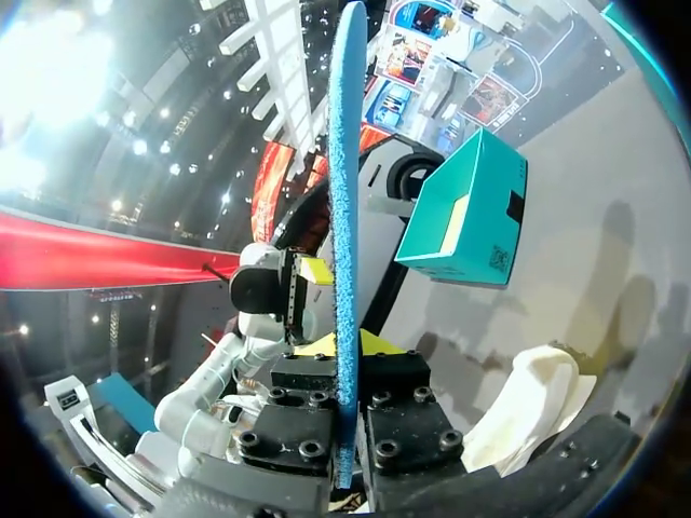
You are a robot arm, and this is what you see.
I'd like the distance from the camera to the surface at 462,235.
13.7 in
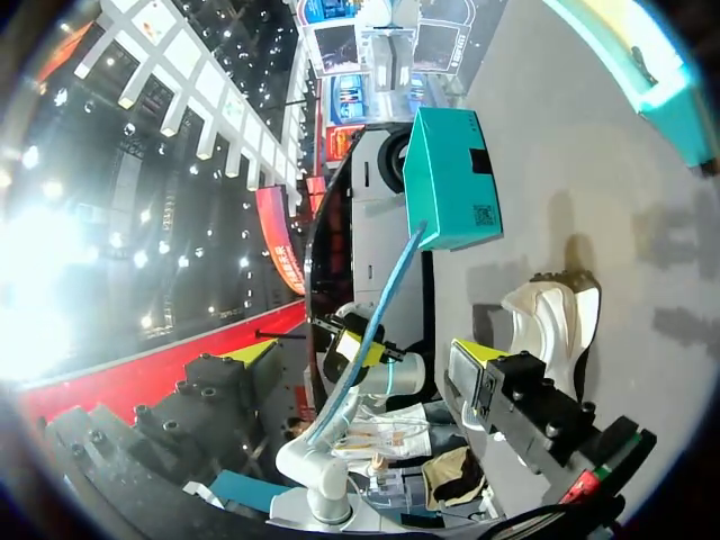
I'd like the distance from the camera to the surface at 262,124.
260.2 in
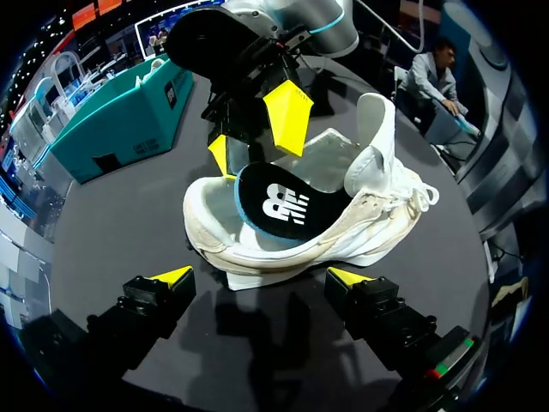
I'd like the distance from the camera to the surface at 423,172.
10.3 in
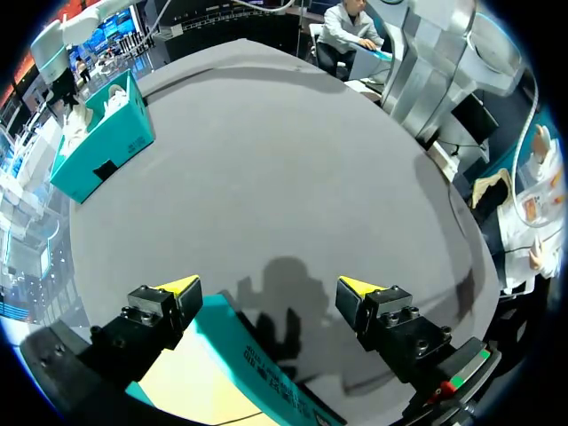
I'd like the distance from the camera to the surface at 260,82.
18.7 in
